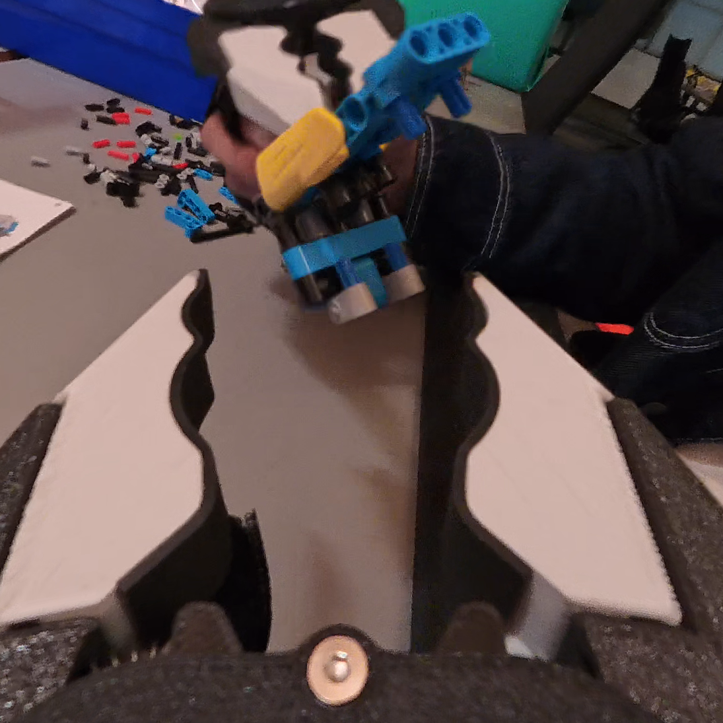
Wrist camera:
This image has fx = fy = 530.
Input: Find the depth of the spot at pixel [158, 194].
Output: Somewhere near 40.1 cm.
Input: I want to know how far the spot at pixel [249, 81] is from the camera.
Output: Maybe 17.4 cm.
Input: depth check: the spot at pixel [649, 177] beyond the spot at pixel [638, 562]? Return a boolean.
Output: True
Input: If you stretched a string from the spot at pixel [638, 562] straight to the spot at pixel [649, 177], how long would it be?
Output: The distance is about 37.9 cm.
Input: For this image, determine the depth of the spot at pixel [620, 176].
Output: Approximately 36.8 cm.
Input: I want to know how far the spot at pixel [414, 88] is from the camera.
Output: The spot at pixel [414, 88] sits about 12.3 cm away.
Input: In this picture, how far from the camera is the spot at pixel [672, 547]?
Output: Approximately 7.0 cm.
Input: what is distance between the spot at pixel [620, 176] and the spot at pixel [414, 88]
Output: Somewhere around 30.4 cm.
